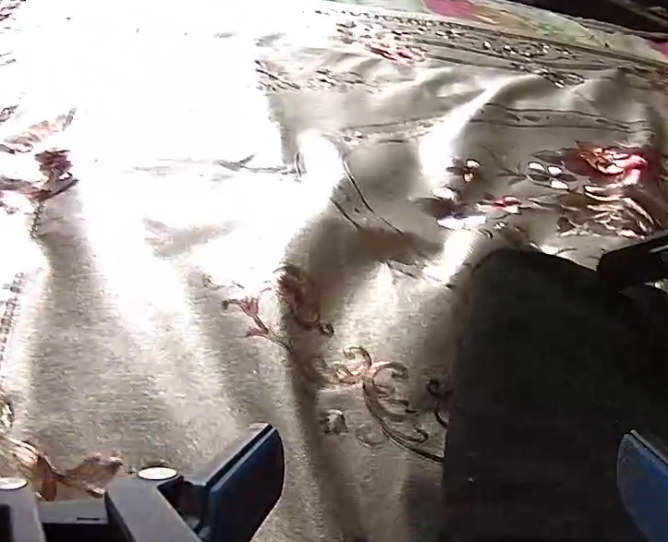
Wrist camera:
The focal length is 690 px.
(1) Please verify whether the lens is less than 54 cm from the floral bedspread at pixel <119, 191>.
Solution: Yes.
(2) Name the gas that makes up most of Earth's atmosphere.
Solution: Nitrogen
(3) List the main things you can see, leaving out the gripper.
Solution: A floral-patterned cloth and a dark fabric item
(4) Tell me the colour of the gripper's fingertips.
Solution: Blue
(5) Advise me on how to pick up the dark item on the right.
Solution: Pinch an edge gently and lift slowly
(6) Compute the depth of the point at <397, 308> in camera coordinates. Report lengths in cm.
Solution: 33.7 cm.
